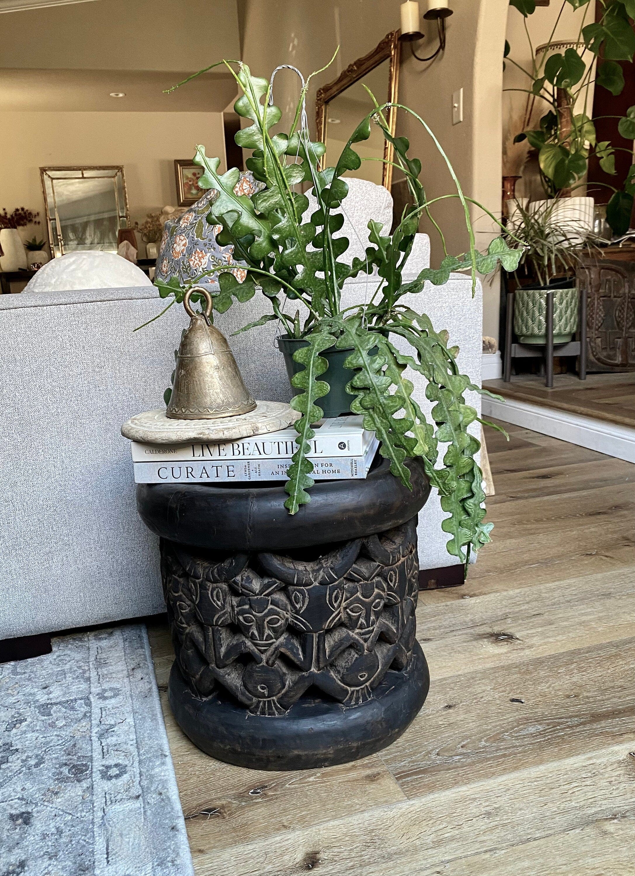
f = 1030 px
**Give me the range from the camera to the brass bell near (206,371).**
1.29 meters

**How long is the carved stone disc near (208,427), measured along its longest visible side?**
0.22 meters

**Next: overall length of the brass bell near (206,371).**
0.17 meters

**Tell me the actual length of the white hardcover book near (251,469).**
0.29 meters

